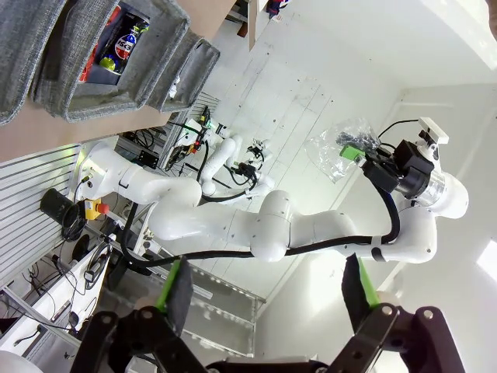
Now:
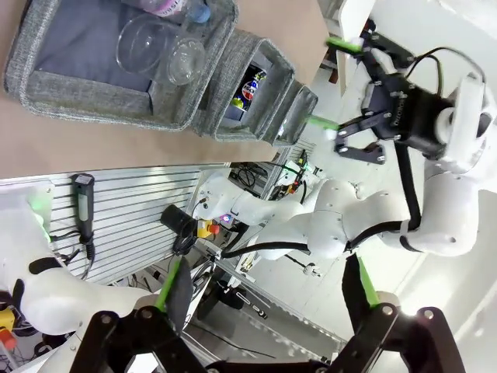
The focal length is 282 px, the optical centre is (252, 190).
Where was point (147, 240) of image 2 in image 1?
[31, 233]
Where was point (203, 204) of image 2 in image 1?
[87, 183]
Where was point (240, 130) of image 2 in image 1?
[115, 97]
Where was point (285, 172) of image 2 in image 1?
[185, 131]
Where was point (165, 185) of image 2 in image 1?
[39, 169]
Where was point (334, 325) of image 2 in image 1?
[247, 282]
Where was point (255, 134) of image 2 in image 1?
[135, 101]
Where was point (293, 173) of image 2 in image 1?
[193, 133]
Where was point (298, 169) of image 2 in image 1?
[199, 128]
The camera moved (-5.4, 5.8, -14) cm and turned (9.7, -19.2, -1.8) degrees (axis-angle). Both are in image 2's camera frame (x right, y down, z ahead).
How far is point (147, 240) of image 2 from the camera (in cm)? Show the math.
In image 1: (31, 233)
Lens distortion: too large to triangulate
Depth by eye: about 93.7 cm
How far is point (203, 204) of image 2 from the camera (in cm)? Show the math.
In image 1: (87, 183)
Lens distortion: too large to triangulate
Depth by eye: about 108.2 cm
